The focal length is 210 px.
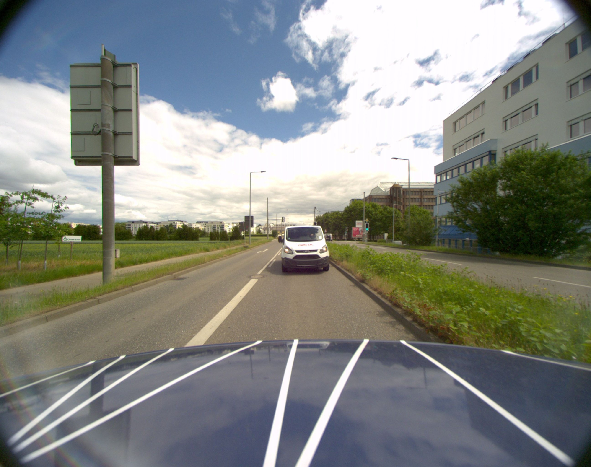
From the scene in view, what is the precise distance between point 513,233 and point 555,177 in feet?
10.4

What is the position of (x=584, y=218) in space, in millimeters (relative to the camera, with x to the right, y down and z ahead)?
(13148, -798, 9479)

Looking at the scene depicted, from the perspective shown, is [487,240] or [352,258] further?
[487,240]

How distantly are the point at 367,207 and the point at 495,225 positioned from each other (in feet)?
186

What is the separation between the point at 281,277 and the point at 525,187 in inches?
505

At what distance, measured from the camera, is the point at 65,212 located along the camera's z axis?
1389cm

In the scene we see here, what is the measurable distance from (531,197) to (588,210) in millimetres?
1918

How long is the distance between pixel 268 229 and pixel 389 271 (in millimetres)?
47158

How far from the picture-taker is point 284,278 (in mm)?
8078

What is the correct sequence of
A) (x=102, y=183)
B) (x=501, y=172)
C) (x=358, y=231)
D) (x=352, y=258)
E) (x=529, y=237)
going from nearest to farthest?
(x=102, y=183) < (x=352, y=258) < (x=529, y=237) < (x=501, y=172) < (x=358, y=231)

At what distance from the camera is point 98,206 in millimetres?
6608

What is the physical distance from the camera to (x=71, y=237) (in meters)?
15.9

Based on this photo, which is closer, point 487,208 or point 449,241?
point 487,208

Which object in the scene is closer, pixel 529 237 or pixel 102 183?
pixel 102 183

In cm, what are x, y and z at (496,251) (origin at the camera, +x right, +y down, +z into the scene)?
(1249, 99, 1295)

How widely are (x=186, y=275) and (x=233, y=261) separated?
15.4ft

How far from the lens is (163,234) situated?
213 ft

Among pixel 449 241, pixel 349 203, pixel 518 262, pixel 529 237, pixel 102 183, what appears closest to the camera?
pixel 102 183

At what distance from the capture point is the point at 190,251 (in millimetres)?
25415

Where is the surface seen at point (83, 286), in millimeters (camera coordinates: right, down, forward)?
(-9811, 2325, 9553)

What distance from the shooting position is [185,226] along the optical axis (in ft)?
211

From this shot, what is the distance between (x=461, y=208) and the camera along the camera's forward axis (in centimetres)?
1458

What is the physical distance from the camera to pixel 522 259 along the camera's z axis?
1106 cm
